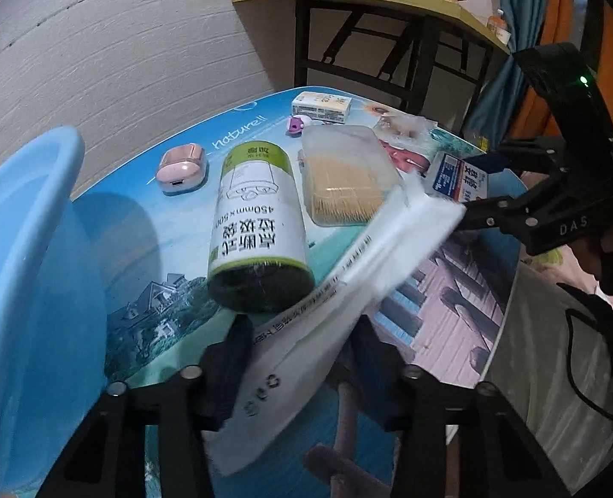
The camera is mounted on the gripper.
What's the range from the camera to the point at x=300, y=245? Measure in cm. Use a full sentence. Seen from the camera, the point at x=300, y=245 lies at a depth of 11.5 cm.
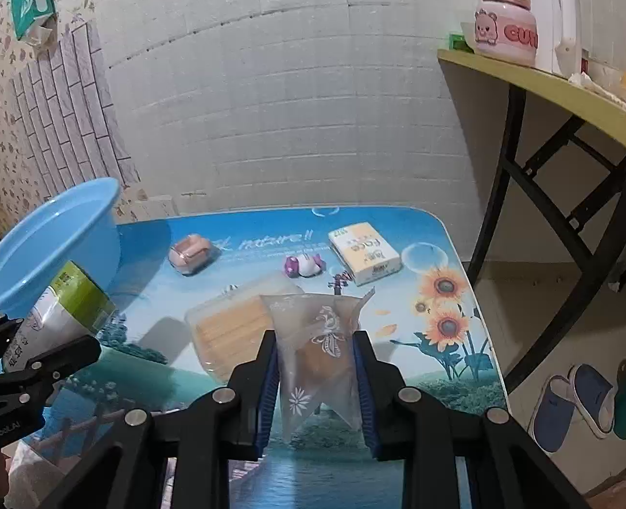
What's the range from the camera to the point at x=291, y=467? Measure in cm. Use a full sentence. Seen from the camera, the point at x=291, y=467 lies at a depth of 14.9 cm.
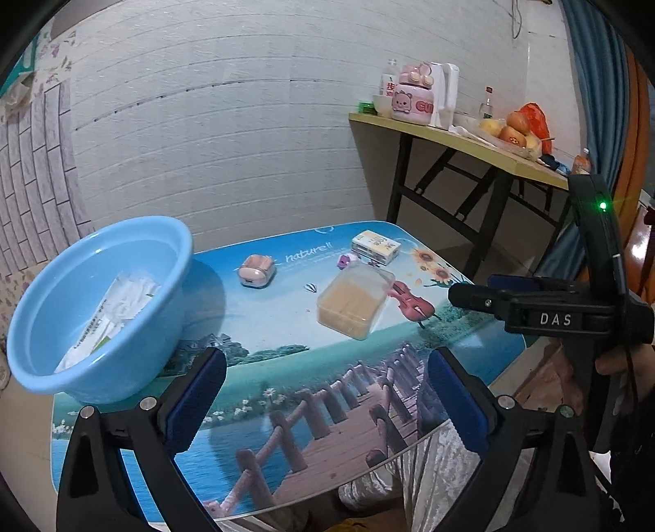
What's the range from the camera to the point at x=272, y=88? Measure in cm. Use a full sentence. Seen from the camera, the point at x=272, y=88 lies at a depth of 56.6 cm.
